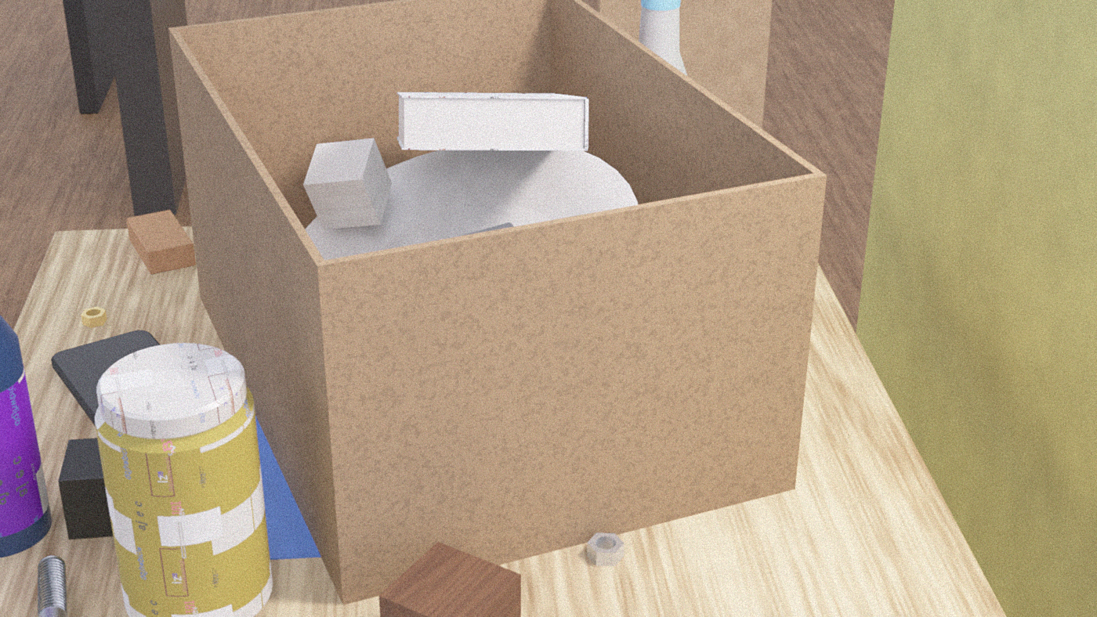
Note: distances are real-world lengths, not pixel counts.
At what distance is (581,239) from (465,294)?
0.07m

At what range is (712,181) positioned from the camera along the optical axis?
1011 mm

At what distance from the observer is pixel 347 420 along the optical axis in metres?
0.83

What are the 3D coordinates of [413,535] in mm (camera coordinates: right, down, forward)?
(-78, 131, 889)

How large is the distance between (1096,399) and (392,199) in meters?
0.50

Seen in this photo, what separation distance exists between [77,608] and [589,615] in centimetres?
29.3

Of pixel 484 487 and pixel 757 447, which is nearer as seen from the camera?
pixel 484 487

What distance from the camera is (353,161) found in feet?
3.53

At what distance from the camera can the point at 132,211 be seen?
10.406 ft

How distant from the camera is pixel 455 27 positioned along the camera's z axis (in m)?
1.19

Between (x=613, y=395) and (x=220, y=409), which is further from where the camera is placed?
(x=613, y=395)

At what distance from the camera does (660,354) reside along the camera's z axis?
899mm

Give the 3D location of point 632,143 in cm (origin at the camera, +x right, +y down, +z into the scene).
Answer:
(6.1, -11.9, 111.7)

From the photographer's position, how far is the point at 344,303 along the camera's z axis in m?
0.80

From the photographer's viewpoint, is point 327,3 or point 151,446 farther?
point 327,3

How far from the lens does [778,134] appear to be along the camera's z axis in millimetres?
3551

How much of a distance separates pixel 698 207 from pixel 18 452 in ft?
1.38
